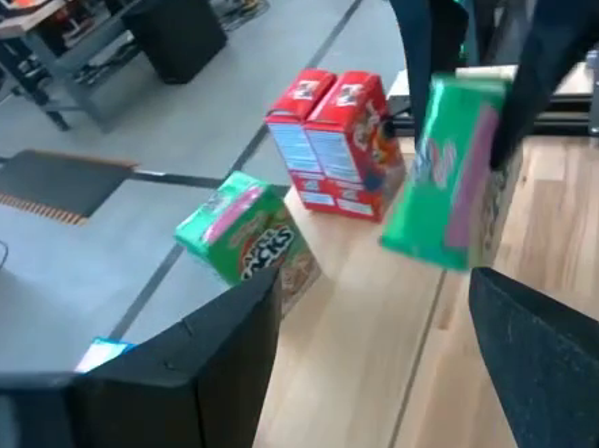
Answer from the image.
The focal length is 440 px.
Should the gripper move to the right or to the left in order to line up with the green cereal box @ column 240, row 234? Left
the move from the red box @ column 358, row 154 to the green cereal box @ column 240, row 234 in camera left/right, up/down, forward/back? Answer in cm. Left by 8.7 cm; down by 6.5 cm; back by 5.3 cm
